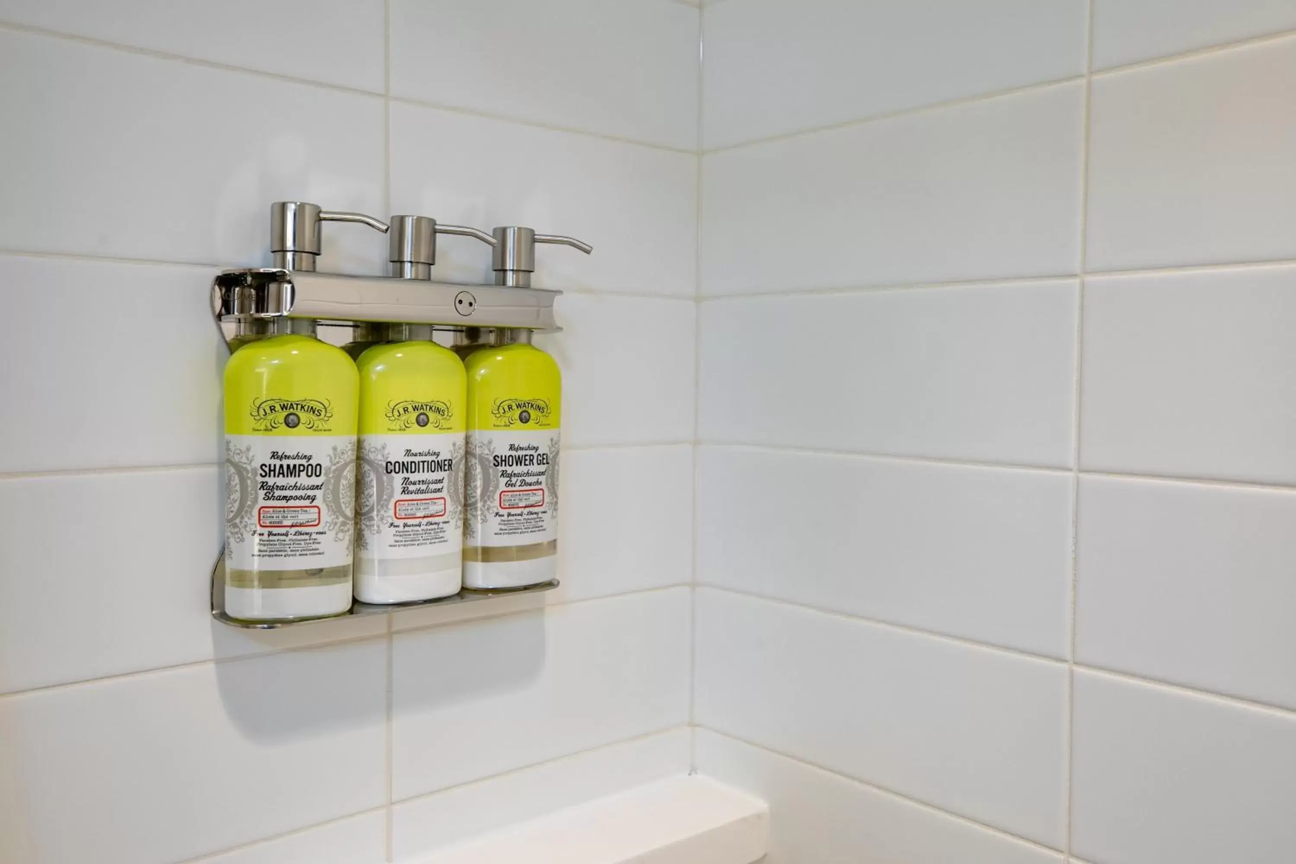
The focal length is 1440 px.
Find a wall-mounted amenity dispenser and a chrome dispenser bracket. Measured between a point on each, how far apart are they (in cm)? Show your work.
Wall-mounted amenity dispenser: pixel (367, 322), depth ≈ 79.1 cm
Chrome dispenser bracket: pixel (377, 301), depth ≈ 78.2 cm
Gap in the image plane ≈ 1.3 cm
Depth gap = 79.1 − 78.2 = 0.9 cm
Distance = √(gap in the image plane² + depth gap²) = √(1.3² + 0.9²) = 1.6 cm
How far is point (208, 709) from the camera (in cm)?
77.8
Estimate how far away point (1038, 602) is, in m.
0.80
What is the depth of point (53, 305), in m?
0.72
